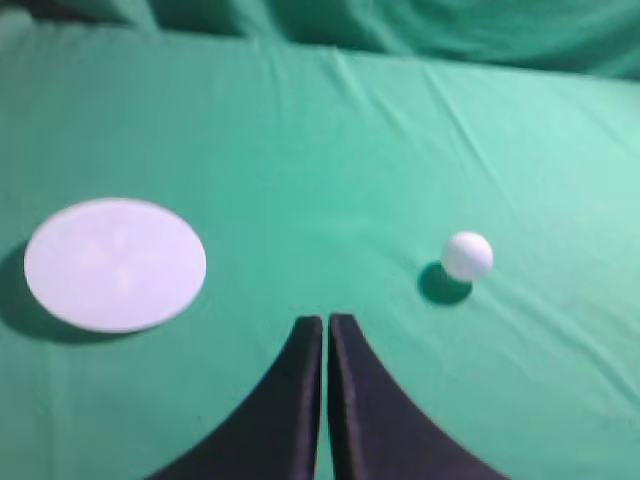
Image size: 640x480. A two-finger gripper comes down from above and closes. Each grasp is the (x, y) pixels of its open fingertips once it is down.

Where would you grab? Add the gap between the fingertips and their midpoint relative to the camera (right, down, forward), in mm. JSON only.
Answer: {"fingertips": [[423, 235], [501, 303]], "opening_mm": 85, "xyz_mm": [116, 37, 409]}

